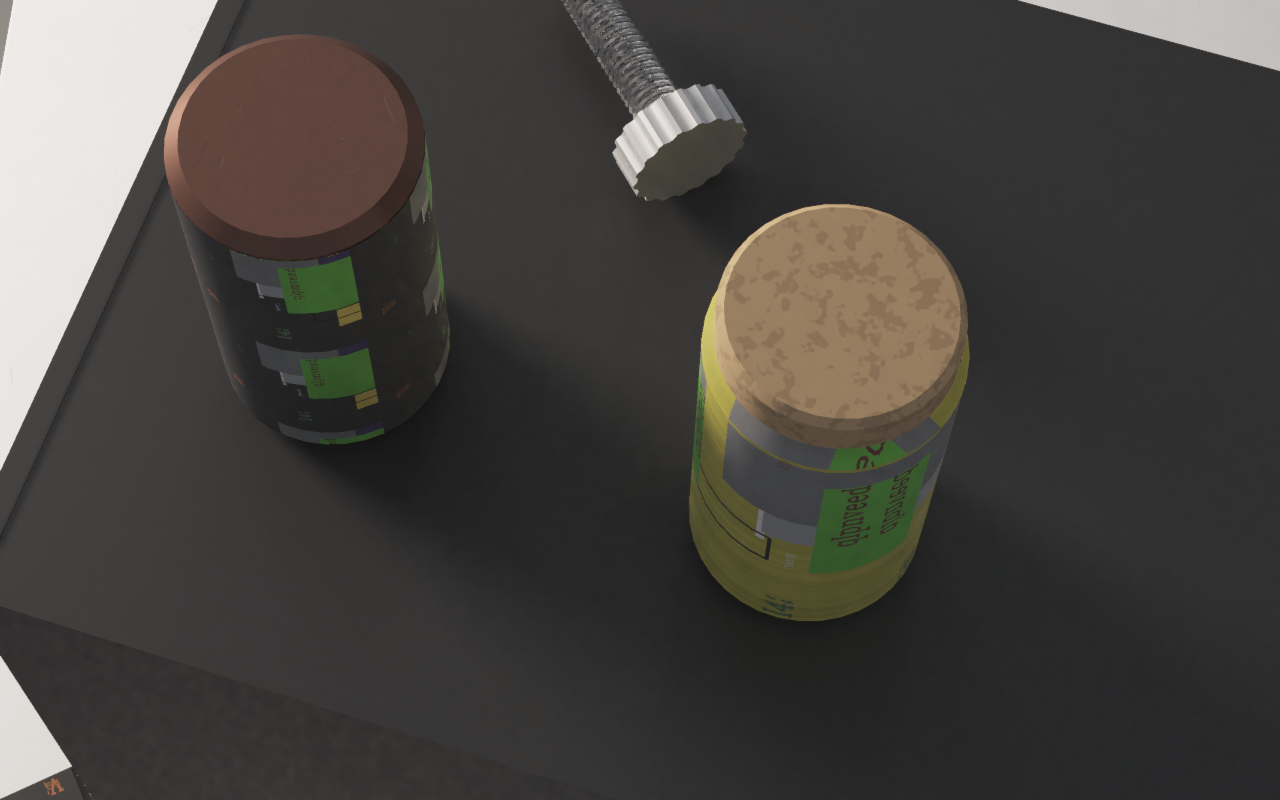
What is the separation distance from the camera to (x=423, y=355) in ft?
2.366

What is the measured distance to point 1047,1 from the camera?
4.729 feet

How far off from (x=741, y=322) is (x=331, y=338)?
12.3 cm

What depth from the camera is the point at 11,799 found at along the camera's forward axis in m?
1.194

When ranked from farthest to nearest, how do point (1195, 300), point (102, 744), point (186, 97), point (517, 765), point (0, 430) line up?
point (0, 430) > point (102, 744) > point (1195, 300) > point (517, 765) > point (186, 97)

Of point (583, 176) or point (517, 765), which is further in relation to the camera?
point (583, 176)

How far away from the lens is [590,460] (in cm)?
74.4

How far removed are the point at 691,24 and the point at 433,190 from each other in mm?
99

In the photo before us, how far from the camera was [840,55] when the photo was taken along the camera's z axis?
0.803 metres

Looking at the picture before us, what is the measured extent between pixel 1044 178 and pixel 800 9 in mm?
95

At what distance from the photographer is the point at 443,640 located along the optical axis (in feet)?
2.364

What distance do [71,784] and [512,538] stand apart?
0.535 metres

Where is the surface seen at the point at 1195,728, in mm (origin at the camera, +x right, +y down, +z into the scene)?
(154, 91, 712)

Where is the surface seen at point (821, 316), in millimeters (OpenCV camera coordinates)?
(43, -20, 616)

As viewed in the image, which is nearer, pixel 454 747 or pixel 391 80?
pixel 391 80

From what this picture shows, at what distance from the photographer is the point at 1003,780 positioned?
0.706 m

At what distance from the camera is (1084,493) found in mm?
742
